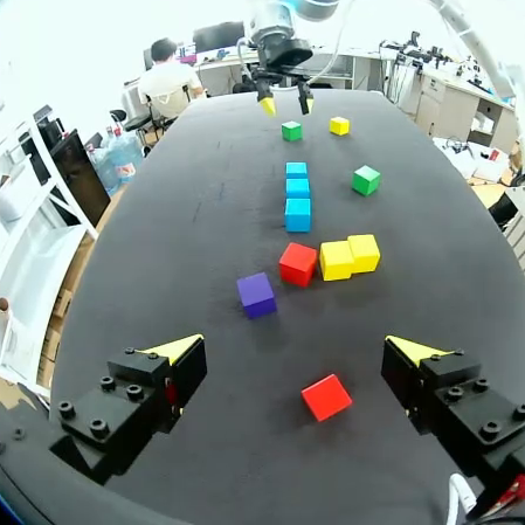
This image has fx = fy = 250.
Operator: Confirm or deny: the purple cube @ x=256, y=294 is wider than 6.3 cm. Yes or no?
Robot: no
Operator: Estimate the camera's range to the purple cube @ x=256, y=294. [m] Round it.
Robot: 0.23 m
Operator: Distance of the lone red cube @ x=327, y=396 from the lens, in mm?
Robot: 166 mm
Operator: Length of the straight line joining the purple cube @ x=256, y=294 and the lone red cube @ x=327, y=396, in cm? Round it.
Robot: 11 cm
